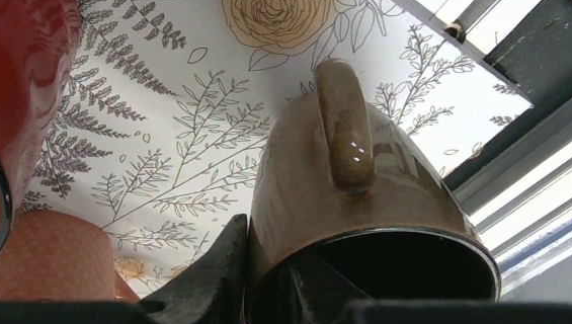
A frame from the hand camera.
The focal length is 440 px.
camera to the spot at 240,143 distance pls
Options: 11.3 cm | 19.6 cm | 34.0 cm
19.6 cm
Does the spot at 284,9 appear deeper in the image than the spot at 12,210?
Options: Yes | No
Yes
Estimate the camera's range to the spot at 261,279.
Options: 10.7 cm | 18.2 cm
10.7 cm
Checking: how far is the spot at 466,233 from the spot at 159,39?
Options: 12.1 cm | 19.2 cm | 30.4 cm | 7.6 cm
12.1 cm
Length of the straight line joining the spot at 284,9 and the spot at 261,279?
Options: 9.8 cm | 2.7 cm | 1.4 cm | 5.1 cm
9.8 cm
So is the spot at 159,39 further from the camera than 9 cm, would you say?
Options: Yes | No
Yes
Estimate the distance that separates the spot at 211,199 and the spot at 240,143.
Options: 6.6 cm | 3.9 cm | 19.0 cm | 11.2 cm
3.9 cm
